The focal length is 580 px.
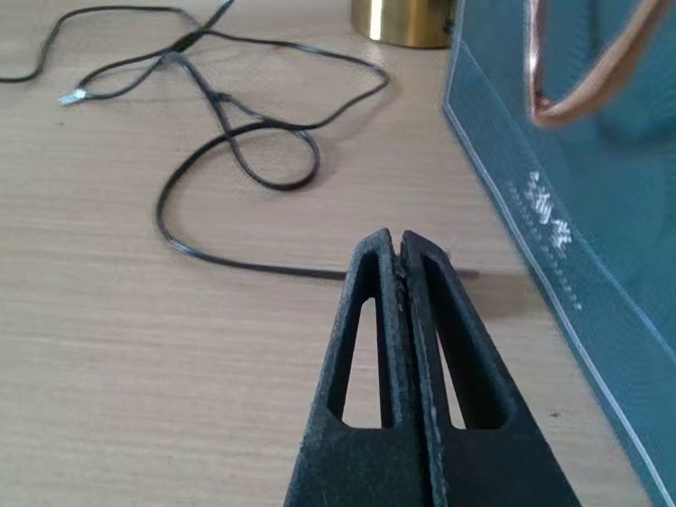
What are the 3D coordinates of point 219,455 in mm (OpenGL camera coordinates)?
(-48, -83, -236)

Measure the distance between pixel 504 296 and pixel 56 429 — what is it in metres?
0.219

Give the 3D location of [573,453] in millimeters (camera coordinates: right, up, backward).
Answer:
(99, -84, -239)

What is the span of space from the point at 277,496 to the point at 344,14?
42.1 centimetres

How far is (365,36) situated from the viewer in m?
0.485

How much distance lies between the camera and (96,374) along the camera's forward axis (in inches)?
10.40

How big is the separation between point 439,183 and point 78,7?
388 mm

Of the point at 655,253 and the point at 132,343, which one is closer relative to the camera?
the point at 655,253

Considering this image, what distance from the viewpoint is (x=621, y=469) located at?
234 millimetres

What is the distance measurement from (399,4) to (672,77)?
0.325 meters

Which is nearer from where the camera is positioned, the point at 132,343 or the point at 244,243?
the point at 132,343

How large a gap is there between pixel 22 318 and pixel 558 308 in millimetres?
263

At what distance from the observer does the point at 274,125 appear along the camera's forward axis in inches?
15.53

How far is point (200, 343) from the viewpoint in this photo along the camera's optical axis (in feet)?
0.907

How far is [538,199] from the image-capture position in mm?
284

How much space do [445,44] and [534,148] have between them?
0.732 ft

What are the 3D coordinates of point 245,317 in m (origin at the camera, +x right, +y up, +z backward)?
(-0.045, -0.032, -0.287)

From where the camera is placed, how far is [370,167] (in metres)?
0.370

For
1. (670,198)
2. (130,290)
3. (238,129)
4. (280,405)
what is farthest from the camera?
(238,129)

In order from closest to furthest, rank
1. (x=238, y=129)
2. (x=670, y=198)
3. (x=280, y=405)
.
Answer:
1. (x=670, y=198)
2. (x=280, y=405)
3. (x=238, y=129)

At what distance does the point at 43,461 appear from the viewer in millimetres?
235

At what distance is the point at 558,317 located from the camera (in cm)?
28.2

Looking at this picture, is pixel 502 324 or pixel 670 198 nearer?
pixel 670 198
